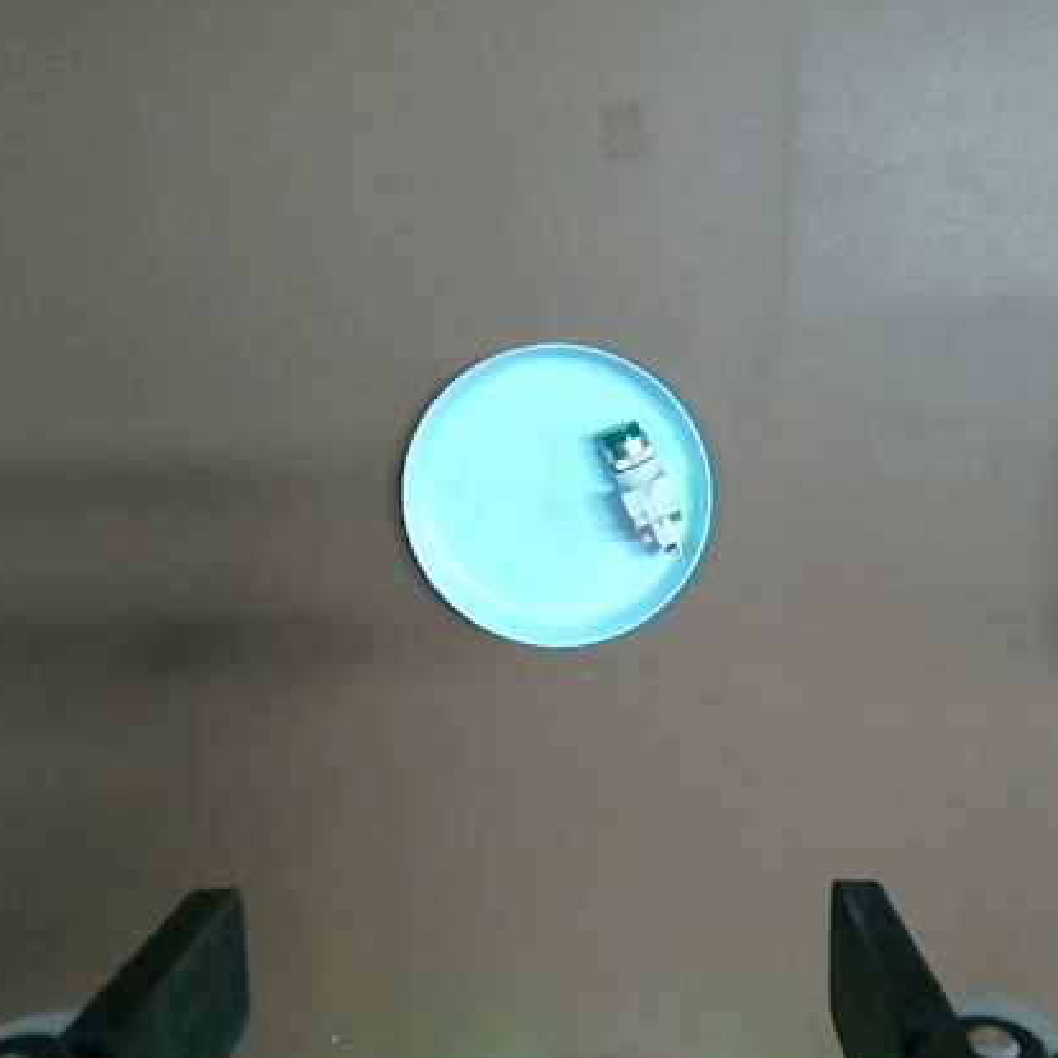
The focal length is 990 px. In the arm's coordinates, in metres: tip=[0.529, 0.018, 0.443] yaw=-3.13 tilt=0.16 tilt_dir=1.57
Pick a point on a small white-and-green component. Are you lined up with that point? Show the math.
Small white-and-green component: pixel (645, 489)
Where the gripper would land: (590, 452)
Error right in the picture ~ 0.032 m
Error up in the picture ~ -0.016 m
Picture right, in the arm's axes = (cos(yaw), sin(yaw)) = (cos(-3.13), sin(-3.13)) = (-1.000, -0.012)
Picture up, in the arm's axes = (-sin(yaw), cos(yaw)) = (0.012, -1.000)
Move = error right * picture right + error up * picture up = 0.032 * (-1.000, -0.012) + (-0.016) * (0.012, -1.000) = (-0.032, 0.016) m
Target = tip + move = (0.529, 0.018) + (-0.032, 0.016) = (0.497, 0.034) m
Length of the move = sqrt((-0.032)**2 + 0.016**2) = 0.036 m
Lined up (within 0.02 m)? 0.036 >= 0.02, so no
